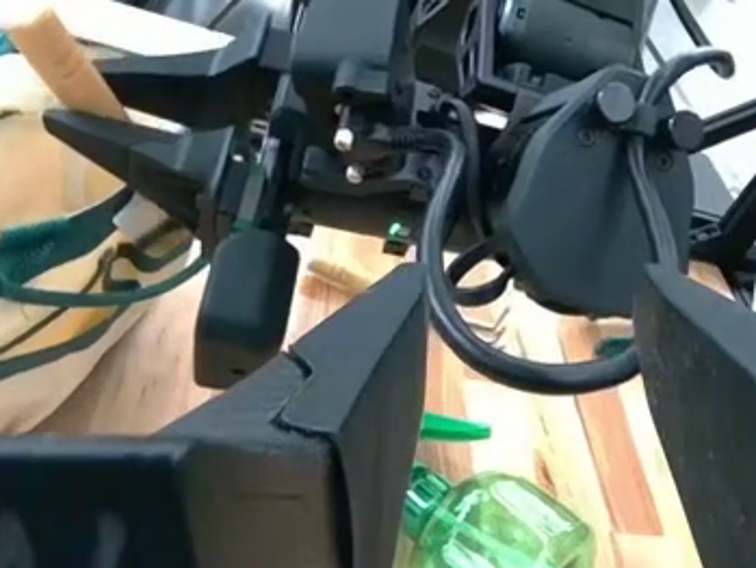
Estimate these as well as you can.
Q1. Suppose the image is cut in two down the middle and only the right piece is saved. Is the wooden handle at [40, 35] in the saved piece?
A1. No

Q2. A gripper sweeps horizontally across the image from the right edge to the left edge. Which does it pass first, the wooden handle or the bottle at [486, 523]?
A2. The bottle

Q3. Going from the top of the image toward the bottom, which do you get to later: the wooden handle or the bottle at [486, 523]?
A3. The bottle

